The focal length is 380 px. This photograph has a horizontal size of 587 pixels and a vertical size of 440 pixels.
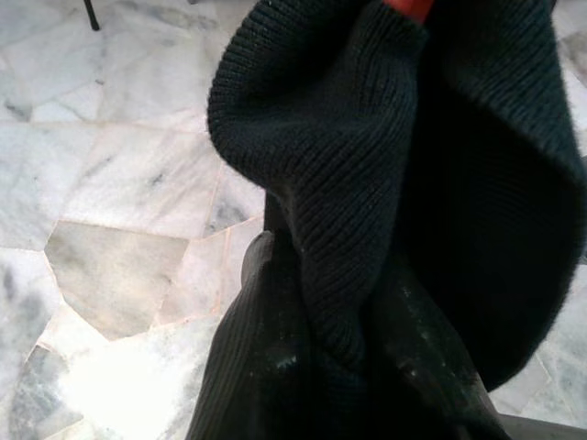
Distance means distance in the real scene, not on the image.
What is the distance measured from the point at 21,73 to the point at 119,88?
290 mm

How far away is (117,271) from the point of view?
831 mm

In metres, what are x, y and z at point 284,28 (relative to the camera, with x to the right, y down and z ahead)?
(-0.002, -0.031, 0.060)

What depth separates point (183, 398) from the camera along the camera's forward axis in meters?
0.730

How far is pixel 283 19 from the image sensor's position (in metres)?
0.060

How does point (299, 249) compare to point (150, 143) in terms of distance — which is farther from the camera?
point (150, 143)

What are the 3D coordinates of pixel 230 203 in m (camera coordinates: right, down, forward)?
(-0.162, -0.042, 0.912)

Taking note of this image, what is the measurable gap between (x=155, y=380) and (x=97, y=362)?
128 mm

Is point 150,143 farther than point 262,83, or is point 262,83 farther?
point 150,143

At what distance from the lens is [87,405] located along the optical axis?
0.721m

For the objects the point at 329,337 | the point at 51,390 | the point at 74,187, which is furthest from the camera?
the point at 74,187

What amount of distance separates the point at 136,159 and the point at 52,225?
24.9 centimetres

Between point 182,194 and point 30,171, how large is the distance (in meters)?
0.393

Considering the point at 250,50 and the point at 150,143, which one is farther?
the point at 150,143

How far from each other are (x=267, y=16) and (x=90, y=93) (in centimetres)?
117.6

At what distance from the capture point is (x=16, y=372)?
74.3 cm

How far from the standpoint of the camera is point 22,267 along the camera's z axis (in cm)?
83.1

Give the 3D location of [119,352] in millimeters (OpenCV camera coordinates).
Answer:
(-365, 271, 761)

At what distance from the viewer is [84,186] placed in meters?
0.916

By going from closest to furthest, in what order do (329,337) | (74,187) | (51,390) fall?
(329,337) → (51,390) → (74,187)

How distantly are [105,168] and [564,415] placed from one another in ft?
3.865

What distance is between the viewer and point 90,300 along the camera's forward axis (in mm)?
804

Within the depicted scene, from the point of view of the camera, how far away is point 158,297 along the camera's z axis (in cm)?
80.9
